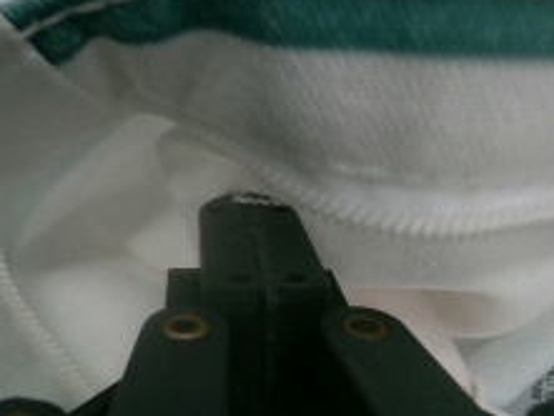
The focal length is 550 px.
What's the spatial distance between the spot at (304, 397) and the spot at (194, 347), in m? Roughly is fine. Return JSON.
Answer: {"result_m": 0.02}
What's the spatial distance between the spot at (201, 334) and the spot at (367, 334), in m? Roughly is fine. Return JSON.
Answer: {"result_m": 0.02}
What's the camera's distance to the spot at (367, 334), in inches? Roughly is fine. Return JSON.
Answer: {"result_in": 3}
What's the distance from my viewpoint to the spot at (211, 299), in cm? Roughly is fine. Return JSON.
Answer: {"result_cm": 8}
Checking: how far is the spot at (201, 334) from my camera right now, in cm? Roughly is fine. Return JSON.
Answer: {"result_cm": 7}
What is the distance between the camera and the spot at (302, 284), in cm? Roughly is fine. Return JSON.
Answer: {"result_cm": 8}
